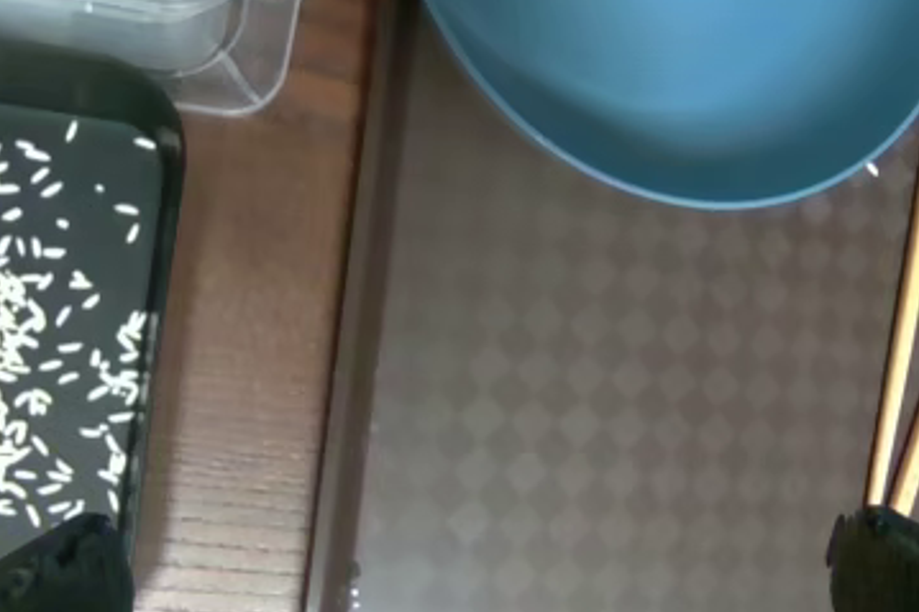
Query: The black tray @ (x=34, y=88) sits on which side of the fingers, left or right?
Result: Left.
Query: Check whether the brown tray @ (x=613, y=349) lies right of the TCP. Return a boolean.
Result: True
Query: What's the approach-axis offset to the black tray @ (x=34, y=88) from the fingertips in cm?
Result: Approximately 17.5 cm.
